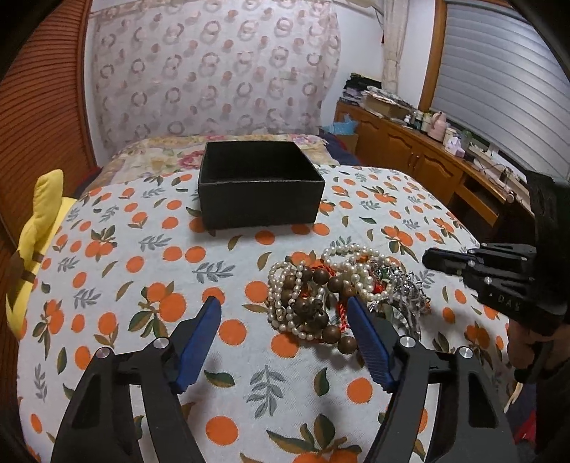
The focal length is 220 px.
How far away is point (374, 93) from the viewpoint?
4.695 feet

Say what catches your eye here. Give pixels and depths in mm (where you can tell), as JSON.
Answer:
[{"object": "yellow plush toy", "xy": [36, 242]}, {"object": "open black box", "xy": [259, 183], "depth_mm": 203}, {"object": "patterned curtain", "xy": [213, 71], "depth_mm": 1401}, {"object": "wooden cabinet", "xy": [422, 155], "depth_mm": 1213}]

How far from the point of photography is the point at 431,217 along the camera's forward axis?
0.322 metres

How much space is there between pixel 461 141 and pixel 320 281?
1.766 meters

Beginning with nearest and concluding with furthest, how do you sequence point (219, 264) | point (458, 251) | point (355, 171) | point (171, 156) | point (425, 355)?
point (425, 355)
point (219, 264)
point (458, 251)
point (355, 171)
point (171, 156)

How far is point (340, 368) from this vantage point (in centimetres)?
14.1

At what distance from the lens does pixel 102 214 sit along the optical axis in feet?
0.735

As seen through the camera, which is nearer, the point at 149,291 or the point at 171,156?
the point at 149,291

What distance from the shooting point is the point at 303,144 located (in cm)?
127.8

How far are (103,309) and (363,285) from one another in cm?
23.4

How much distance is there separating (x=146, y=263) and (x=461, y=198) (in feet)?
5.287

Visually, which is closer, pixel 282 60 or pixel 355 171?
pixel 355 171

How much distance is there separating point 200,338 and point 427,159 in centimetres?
160.4

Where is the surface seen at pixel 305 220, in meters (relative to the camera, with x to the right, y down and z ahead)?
(0.024, -0.025, 0.252)

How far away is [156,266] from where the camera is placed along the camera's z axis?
184 millimetres

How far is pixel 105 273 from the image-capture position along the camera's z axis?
16.5 cm

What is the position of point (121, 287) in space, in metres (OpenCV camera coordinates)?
(-0.152, 0.042, 0.159)

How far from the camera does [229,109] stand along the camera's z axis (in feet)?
5.590
